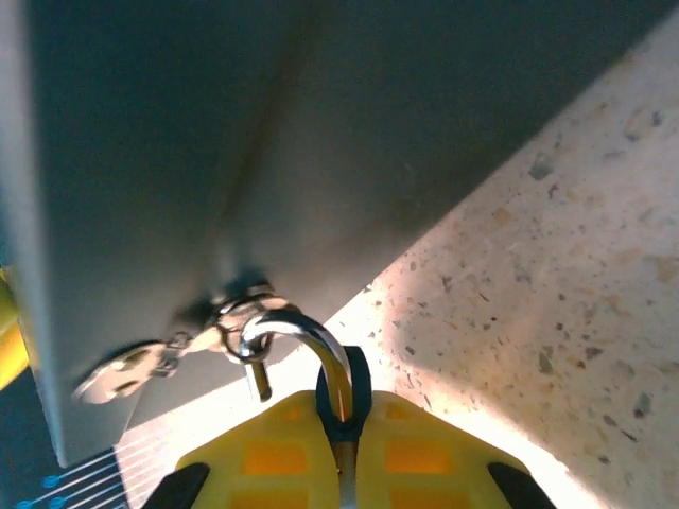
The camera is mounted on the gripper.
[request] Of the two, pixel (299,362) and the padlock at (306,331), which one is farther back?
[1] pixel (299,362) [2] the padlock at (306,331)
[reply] [1] pixel (299,362)
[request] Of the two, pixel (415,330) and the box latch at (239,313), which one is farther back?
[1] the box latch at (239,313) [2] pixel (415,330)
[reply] [2] pixel (415,330)
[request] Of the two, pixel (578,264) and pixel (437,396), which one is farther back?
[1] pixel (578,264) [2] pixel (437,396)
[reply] [2] pixel (437,396)
